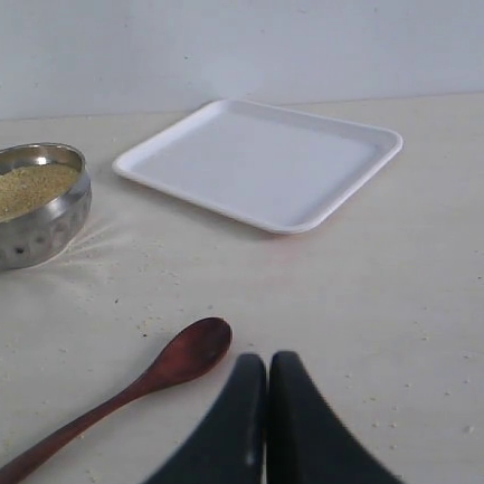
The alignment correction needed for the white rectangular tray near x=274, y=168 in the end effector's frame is 1.0 centimetres to the right and 4.8 centimetres down.
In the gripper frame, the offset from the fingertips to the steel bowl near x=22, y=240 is 18.6 centimetres to the left, 7.4 centimetres down and 30.2 centimetres forward.
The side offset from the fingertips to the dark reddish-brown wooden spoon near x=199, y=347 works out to 4.4 centimetres to the left.
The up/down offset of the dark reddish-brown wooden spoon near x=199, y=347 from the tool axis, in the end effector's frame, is 11.8 centimetres down.
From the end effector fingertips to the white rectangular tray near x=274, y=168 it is 44.5 centimetres.
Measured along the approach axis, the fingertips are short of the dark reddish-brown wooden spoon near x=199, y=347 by 21.6 centimetres.
